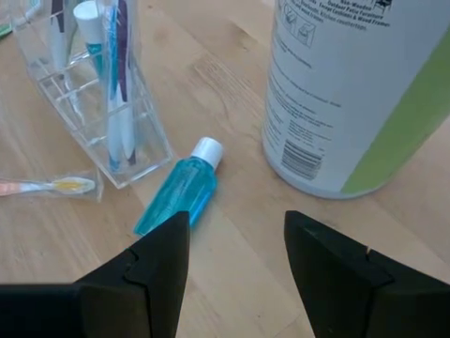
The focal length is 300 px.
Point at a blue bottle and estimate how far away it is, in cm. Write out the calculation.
Location: (186, 191)
Edge pixels: (165, 180), (205, 205)
Size in pixels = √((205 − 165)² + (205 − 180)²) = 47 px
Physical size ≈ 3.6 cm
Depth = focal length × physical size ÷ size in pixels = 300 × 3.6 ÷ 47 = 23.0 cm
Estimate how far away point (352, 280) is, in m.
0.07
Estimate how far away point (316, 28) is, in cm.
11.3
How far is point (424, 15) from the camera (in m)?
0.09
